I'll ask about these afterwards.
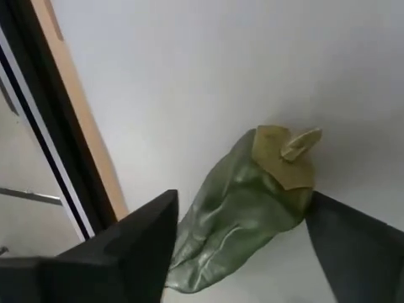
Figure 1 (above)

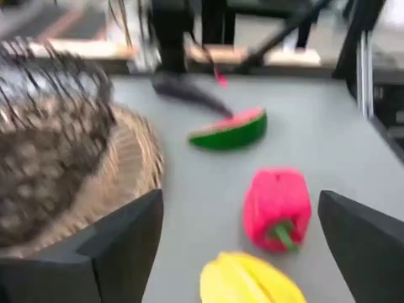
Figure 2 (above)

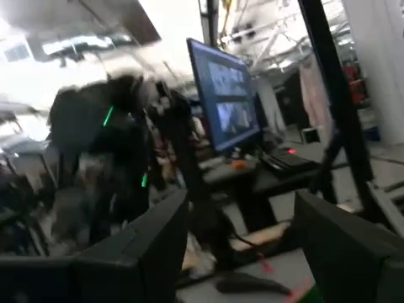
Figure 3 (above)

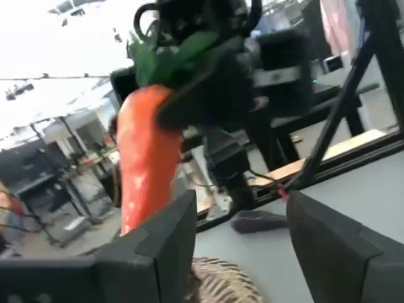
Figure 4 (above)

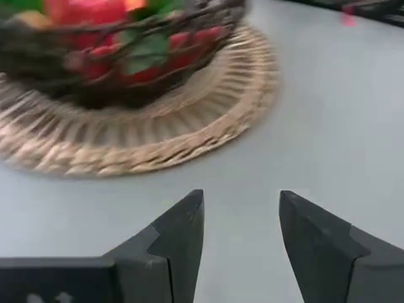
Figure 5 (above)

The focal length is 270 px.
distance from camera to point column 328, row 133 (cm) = 29
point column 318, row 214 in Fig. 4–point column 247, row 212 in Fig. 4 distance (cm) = 46
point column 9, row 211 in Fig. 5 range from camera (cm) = 22
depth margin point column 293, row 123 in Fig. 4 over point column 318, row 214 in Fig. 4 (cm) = 81
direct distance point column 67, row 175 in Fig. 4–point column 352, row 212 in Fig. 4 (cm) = 413
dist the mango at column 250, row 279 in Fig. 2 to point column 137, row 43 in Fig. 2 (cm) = 59
